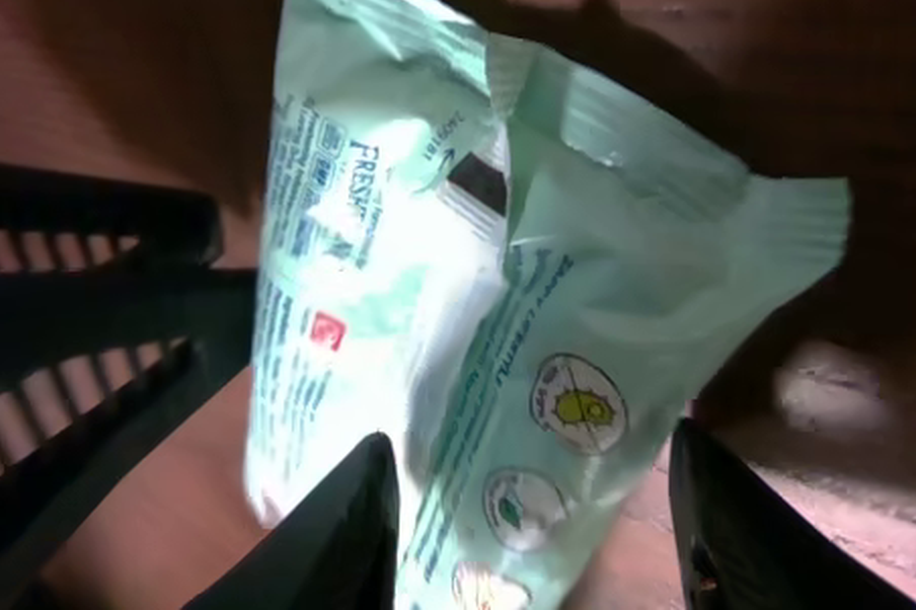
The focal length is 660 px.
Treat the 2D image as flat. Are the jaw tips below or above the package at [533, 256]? Below.
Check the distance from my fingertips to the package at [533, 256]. ~3.6 cm.
